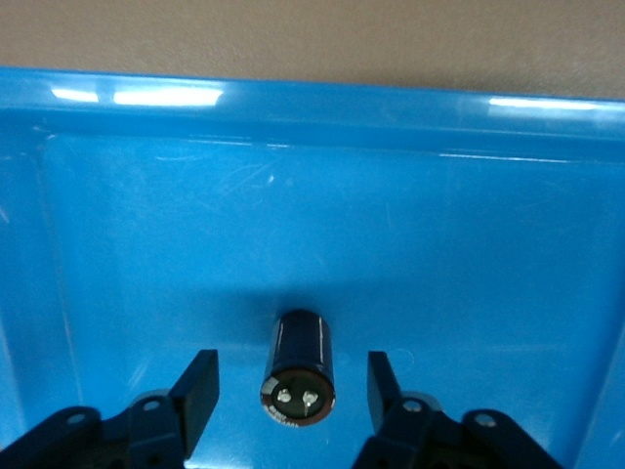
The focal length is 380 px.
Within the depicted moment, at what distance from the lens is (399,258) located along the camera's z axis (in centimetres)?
18.3

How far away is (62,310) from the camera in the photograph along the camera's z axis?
7.42 inches

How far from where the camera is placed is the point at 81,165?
168mm

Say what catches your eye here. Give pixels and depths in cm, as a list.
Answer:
- capacitor (300,369): 14.9 cm

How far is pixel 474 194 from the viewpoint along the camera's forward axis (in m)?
0.174

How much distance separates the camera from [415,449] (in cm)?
8.7

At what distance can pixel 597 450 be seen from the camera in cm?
21.1

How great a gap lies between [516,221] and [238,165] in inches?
5.18

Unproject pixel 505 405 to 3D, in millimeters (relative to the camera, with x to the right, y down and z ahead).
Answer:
(107, 94, 211)

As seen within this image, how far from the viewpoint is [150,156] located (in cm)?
16.7

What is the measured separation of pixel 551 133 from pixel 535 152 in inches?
1.19

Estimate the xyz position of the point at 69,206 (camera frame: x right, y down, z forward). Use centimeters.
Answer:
(-11.4, -1.5, 17.3)

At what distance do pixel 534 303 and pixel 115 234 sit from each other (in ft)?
0.687

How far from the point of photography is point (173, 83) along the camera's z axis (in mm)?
130

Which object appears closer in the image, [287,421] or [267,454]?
[287,421]

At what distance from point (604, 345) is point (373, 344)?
0.403ft

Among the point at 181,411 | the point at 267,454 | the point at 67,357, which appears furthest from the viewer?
the point at 267,454
